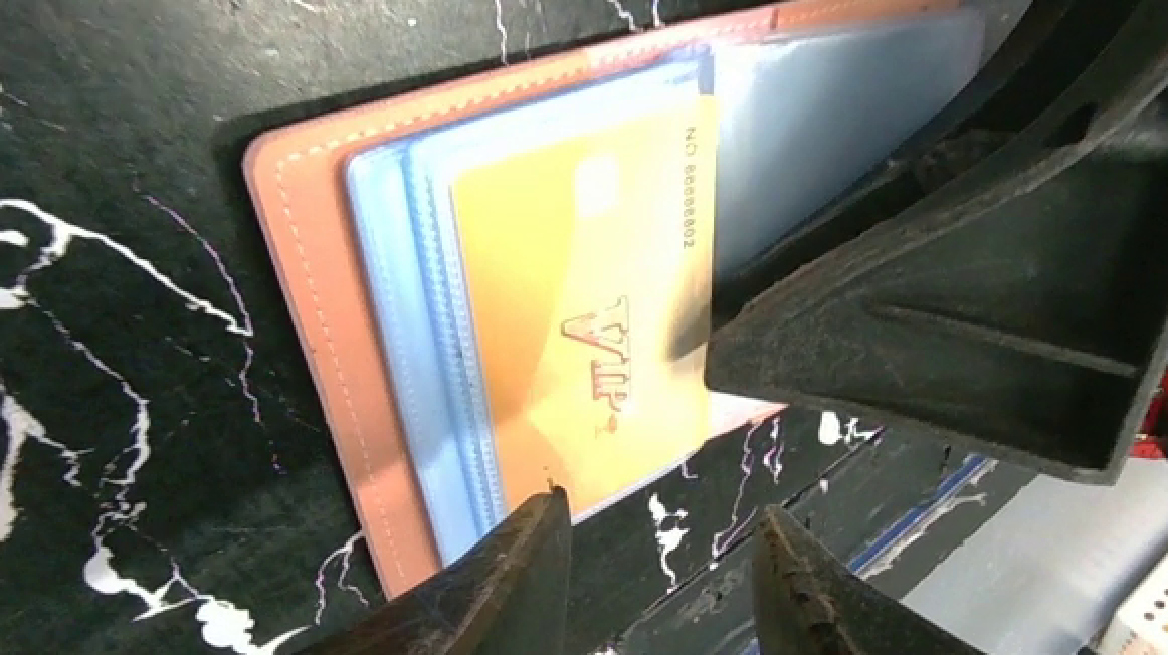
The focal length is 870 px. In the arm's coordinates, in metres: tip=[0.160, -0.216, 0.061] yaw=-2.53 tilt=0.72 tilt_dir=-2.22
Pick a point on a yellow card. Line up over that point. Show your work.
Yellow card: at (586, 213)
Going straight down, the gripper lands at: (542, 408)
Offset right in the picture ≈ 0.013 m
Offset up in the picture ≈ 0.037 m
Picture right, in the arm's axes = (cos(yaw), sin(yaw)) = (cos(-2.53), sin(-2.53)) = (-0.819, -0.574)
Picture up, in the arm's axes = (-sin(yaw), cos(yaw)) = (0.574, -0.819)
Move = offset right × picture right + offset up × picture up = 0.013 × (-0.819, -0.574) + 0.037 × (0.574, -0.819) = (0.011, -0.038) m
New position = tip + move = (0.160, -0.216) + (0.011, -0.038) = (0.171, -0.254) m
Length of the move = √(0.011² + (-0.038)²) = 0.040 m
Lined up to begin with (within 0.02 m)? 0.040 ≥ 0.02, so no
